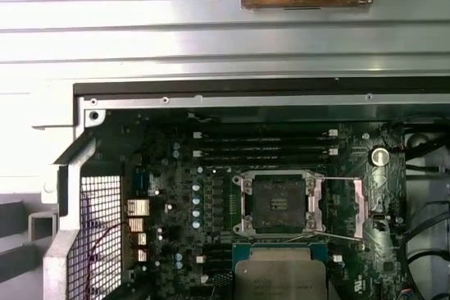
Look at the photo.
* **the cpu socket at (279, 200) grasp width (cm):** 9
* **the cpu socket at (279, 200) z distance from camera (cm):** 36
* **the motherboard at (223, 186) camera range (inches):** 14
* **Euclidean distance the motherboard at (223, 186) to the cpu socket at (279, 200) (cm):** 7
